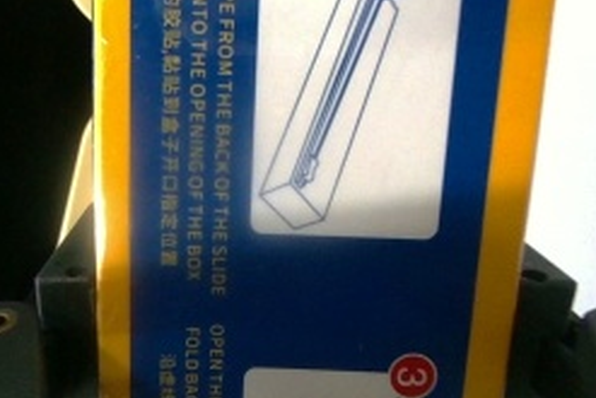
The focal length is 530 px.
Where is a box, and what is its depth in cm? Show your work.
Location: (322, 44)
Edge pixels: (97, 205), (524, 205)
Apparent size = 524 - 97 = 427 px
Physical size ≈ 5.6 cm
Depth = focal length · physical size / apparent size = 530 · 5.6 / 427 = 7.0 cm
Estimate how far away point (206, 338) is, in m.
0.073
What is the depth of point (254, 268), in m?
0.071
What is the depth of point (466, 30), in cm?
6.4
